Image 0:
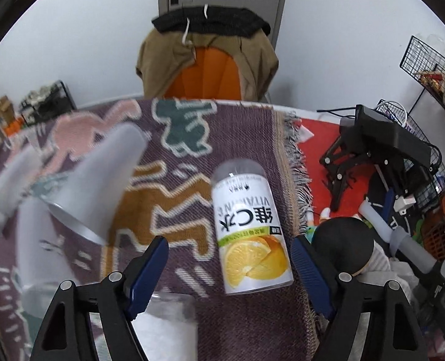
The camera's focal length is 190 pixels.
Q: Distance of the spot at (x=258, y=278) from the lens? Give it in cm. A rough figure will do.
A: The range from the camera to the spot at (x=258, y=278) is 13 centimeters.
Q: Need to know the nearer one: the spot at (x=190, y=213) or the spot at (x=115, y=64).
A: Comparing the spot at (x=190, y=213) and the spot at (x=115, y=64), the smaller distance from the camera belongs to the spot at (x=190, y=213).
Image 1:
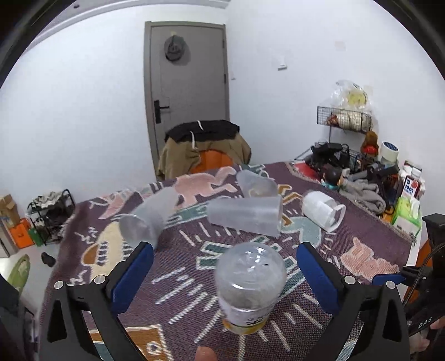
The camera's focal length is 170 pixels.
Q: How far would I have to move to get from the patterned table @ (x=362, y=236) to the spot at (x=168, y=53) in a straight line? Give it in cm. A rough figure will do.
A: The vector from the patterned table @ (x=362, y=236) to the spot at (x=168, y=53) has a length of 187 centimeters.
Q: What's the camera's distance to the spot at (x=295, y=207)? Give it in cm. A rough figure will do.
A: The spot at (x=295, y=207) appears at a camera distance of 43 centimeters.
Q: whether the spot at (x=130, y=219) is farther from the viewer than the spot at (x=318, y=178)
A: no
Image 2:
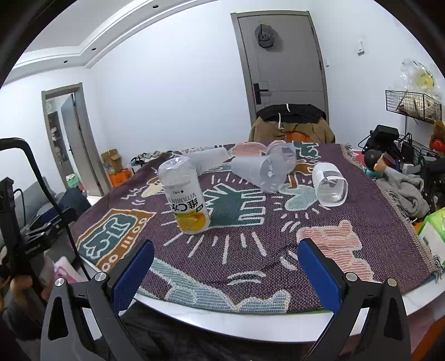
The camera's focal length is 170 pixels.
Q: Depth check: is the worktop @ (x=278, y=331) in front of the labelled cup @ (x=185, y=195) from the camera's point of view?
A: yes
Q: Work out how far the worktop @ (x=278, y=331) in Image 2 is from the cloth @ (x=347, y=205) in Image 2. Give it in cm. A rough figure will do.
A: The actual distance between the worktop @ (x=278, y=331) in Image 2 and the cloth @ (x=347, y=205) in Image 2 is close to 26 centimeters.
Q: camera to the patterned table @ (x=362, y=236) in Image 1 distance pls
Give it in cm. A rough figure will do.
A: The distance from the camera to the patterned table @ (x=362, y=236) in Image 1 is 29 centimeters.
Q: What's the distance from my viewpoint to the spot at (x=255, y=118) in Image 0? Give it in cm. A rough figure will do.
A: The estimated depth of the spot at (x=255, y=118) in Image 0 from the camera is 29 centimeters.
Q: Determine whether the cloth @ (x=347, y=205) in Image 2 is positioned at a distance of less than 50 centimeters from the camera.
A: yes
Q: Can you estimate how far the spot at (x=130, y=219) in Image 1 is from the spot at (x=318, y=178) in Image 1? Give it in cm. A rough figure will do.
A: Going straight from the spot at (x=318, y=178) in Image 1 to the spot at (x=130, y=219) in Image 1 covers 61 centimeters.
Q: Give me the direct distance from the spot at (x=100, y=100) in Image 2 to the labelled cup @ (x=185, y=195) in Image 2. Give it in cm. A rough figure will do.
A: From the spot at (x=100, y=100) in Image 2 to the labelled cup @ (x=185, y=195) in Image 2 it is 289 centimeters.
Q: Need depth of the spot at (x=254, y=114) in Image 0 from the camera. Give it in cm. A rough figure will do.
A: Measured from the camera, the spot at (x=254, y=114) in Image 0 is 29 centimeters away.
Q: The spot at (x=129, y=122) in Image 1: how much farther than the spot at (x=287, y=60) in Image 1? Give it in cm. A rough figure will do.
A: The spot at (x=129, y=122) in Image 1 is farther from the camera than the spot at (x=287, y=60) in Image 1 by 50 centimeters.
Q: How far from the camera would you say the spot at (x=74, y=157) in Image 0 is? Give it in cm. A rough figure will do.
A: The spot at (x=74, y=157) in Image 0 sits 26 centimeters from the camera.
